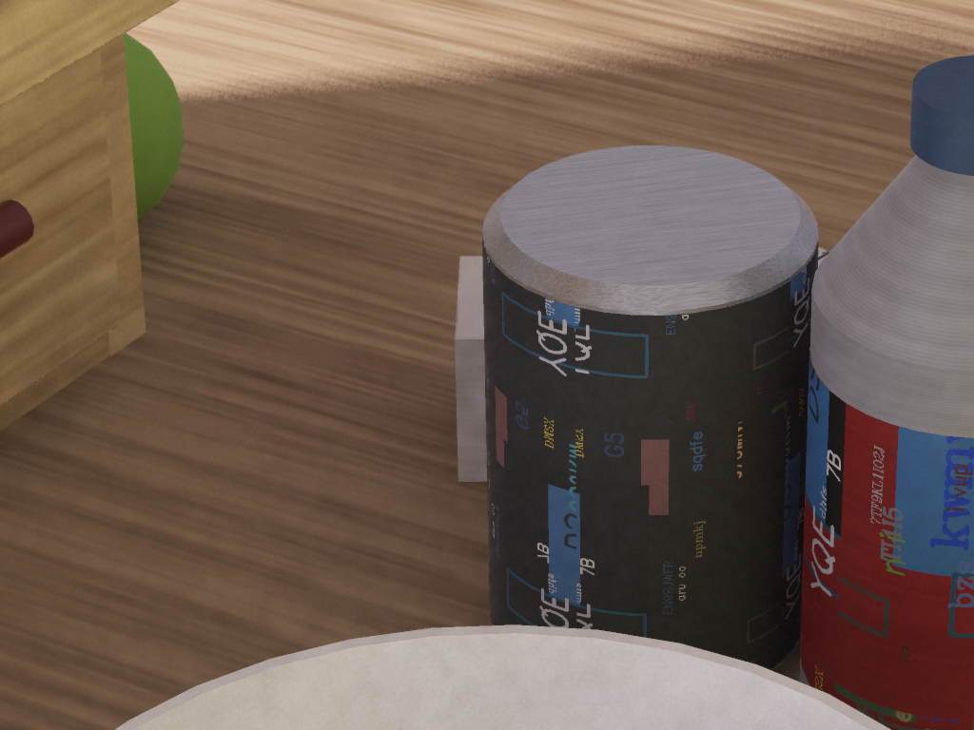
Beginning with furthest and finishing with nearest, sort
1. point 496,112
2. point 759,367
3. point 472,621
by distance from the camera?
point 496,112, point 472,621, point 759,367

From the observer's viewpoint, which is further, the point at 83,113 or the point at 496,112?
the point at 496,112

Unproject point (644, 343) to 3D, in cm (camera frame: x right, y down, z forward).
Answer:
(3.4, -0.5, 77.2)

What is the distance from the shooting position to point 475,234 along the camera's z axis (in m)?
1.024

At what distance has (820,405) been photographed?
2.524ft

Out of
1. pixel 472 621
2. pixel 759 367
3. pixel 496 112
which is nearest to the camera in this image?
pixel 759 367

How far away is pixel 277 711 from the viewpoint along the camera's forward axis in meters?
0.730

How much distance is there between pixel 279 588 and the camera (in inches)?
34.26

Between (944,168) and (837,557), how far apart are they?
0.092 metres

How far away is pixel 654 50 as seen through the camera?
3.694 feet

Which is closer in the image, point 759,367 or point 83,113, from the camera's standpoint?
point 759,367

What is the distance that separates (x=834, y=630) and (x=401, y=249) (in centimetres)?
26.5

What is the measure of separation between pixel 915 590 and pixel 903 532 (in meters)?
0.014

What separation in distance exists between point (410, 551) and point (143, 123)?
0.574 ft

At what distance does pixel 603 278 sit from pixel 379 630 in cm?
12.5

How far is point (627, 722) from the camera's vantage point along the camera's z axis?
2.418 feet

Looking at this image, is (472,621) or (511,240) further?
(472,621)

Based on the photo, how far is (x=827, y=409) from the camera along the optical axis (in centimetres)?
76.5

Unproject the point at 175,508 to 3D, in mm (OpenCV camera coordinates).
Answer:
(-77, 36, 902)

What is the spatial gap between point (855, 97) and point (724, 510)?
32.4 centimetres

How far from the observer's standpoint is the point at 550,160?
106.3cm

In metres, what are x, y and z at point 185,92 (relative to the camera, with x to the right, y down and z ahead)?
(-0.092, -0.083, 1.106)

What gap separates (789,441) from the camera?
0.803 meters
